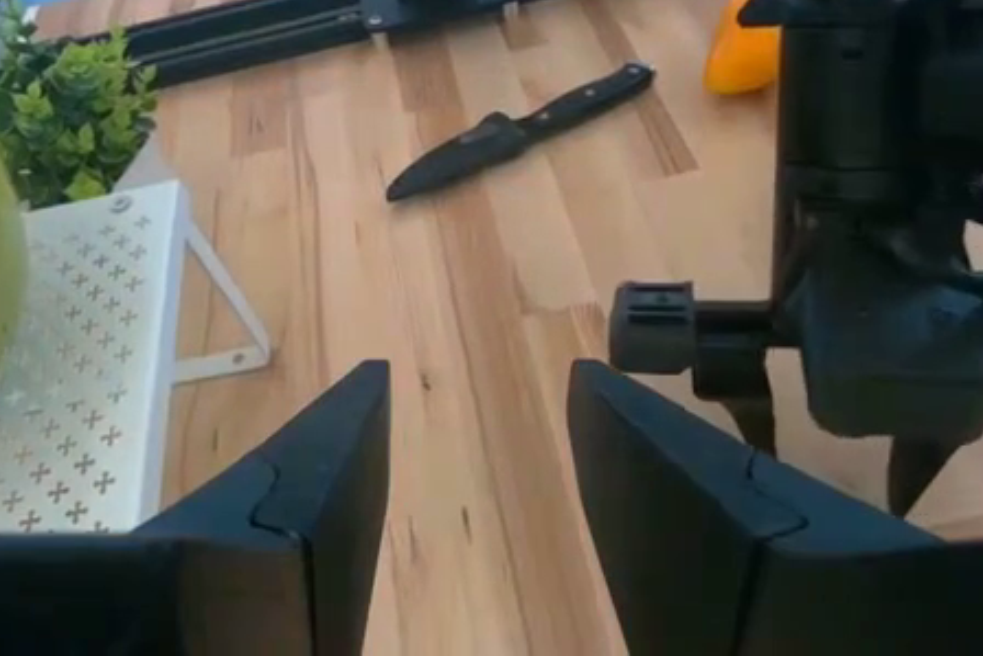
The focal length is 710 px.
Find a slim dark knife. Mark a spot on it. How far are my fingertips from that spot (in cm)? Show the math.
Where the fingertips would meet: pixel (491, 392), depth: about 11.0 cm
Slim dark knife: pixel (501, 139), depth: about 46.5 cm
Ahead = object depth - fingertip depth = 46.5 - 11.0 = 35.5 cm
Right of the fingertips: about 3.9 cm
Down from the fingertips: about -10.3 cm
Distance = sqrt(ahead^2 + right^2 + down^2) = sqrt(35.5^2 + 3.9^2 + (-10.3)^2) = 37.2 cm
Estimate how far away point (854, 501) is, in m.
0.064
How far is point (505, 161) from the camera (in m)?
0.474
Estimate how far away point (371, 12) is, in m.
0.567
